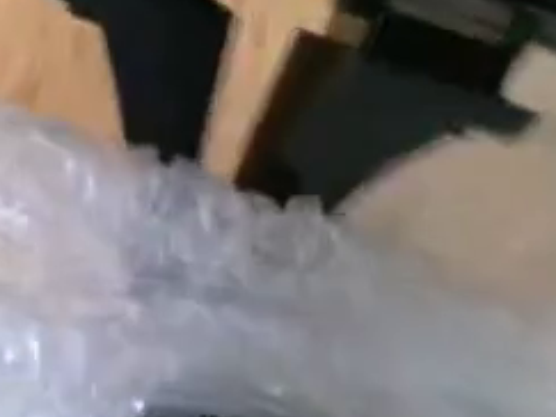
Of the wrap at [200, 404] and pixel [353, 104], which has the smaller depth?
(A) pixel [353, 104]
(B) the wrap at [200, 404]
B

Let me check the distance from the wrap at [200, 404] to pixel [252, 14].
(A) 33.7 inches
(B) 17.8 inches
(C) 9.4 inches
C

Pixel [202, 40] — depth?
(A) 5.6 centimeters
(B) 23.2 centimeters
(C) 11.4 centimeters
C

